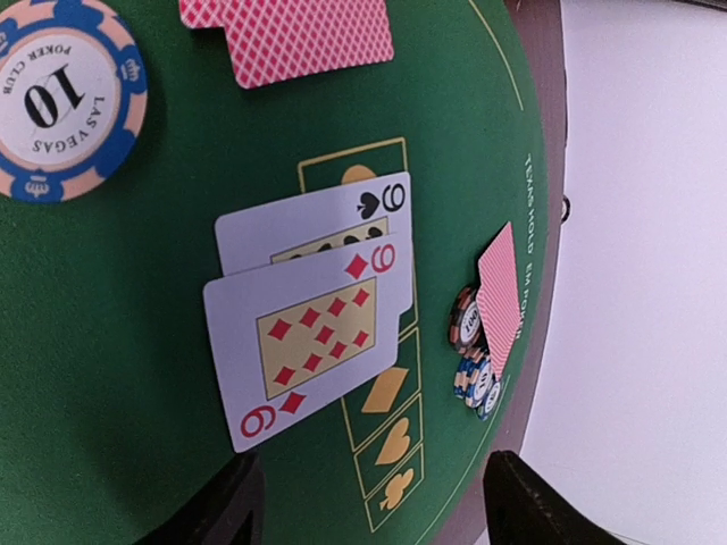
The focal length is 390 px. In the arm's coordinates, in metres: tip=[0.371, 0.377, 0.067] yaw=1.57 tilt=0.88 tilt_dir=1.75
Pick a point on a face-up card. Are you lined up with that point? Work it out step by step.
Face-up card: pixel (303, 329)
Where the gripper would land if it went straight down: (264, 406)
Offset right in the picture ~ 0.020 m
Offset up in the picture ~ 0.023 m
Picture right, in the arm's axes = (cos(yaw), sin(yaw)) = (cos(1.57), sin(1.57)) = (0.001, 1.000)
Picture up, in the arm's axes = (-sin(yaw), cos(yaw)) = (-1.000, 0.001)
Move = offset right * picture right + offset up * picture up = 0.020 * (0.001, 1.000) + 0.023 * (-1.000, 0.001) = (-0.023, 0.020) m
Goal = tip + move = (0.371, 0.377) + (-0.023, 0.020) = (0.348, 0.397) m
Length of the move = sqrt((-0.023)**2 + 0.020**2) = 0.030 m
Lined up (within 0.02 m)? 0.030 >= 0.02, so no
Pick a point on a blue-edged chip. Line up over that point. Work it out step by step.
Blue-edged chip: pixel (72, 65)
Where the gripper would land if it went straight down: (264, 406)
Offset right in the picture ~ -0.047 m
Offset up in the picture ~ 0.102 m
Picture right, in the arm's axes = (cos(yaw), sin(yaw)) = (cos(1.57), sin(1.57)) = (0.001, 1.000)
Picture up, in the arm's axes = (-sin(yaw), cos(yaw)) = (-1.000, 0.001)
Move = offset right * picture right + offset up * picture up = -0.047 * (0.001, 1.000) + 0.102 * (-1.000, 0.001) = (-0.102, -0.047) m
Goal = tip + move = (0.371, 0.377) + (-0.102, -0.047) = (0.269, 0.330) m
Length of the move = sqrt((-0.102)**2 + (-0.047)**2) = 0.112 m
Already lined up (within 0.02 m)? 0.112 >= 0.02, so no
